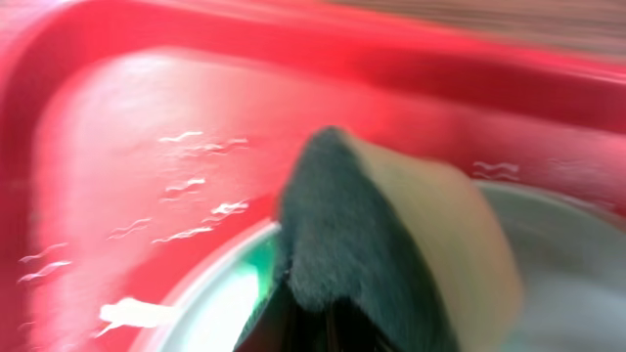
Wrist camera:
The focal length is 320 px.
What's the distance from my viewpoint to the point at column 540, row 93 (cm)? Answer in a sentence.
The point at column 540, row 93 is at a depth of 9.1 centimetres.
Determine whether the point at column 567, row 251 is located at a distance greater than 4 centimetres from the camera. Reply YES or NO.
YES
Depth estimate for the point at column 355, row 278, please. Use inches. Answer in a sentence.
Measured from the camera, the point at column 355, row 278 is 3.3 inches away.
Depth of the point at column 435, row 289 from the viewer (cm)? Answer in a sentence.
Measured from the camera, the point at column 435, row 289 is 9.5 centimetres away.
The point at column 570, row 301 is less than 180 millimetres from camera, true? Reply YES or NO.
YES
